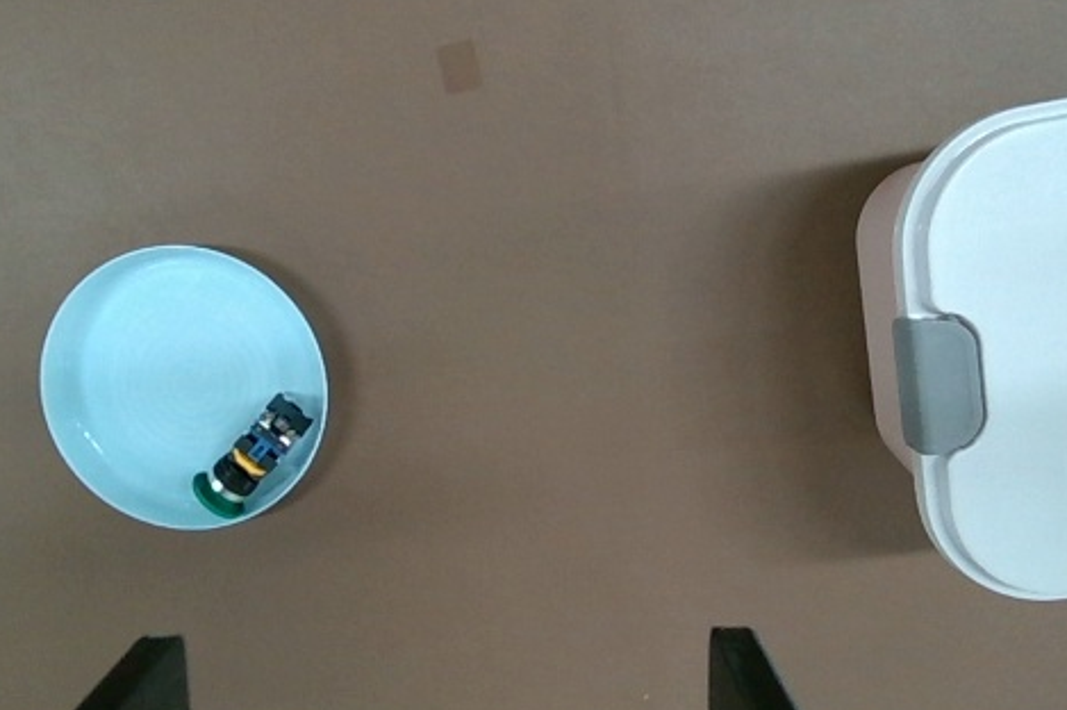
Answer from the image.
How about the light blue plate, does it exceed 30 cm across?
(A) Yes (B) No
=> (B)
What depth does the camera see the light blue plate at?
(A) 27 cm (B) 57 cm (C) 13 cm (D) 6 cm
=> (B)
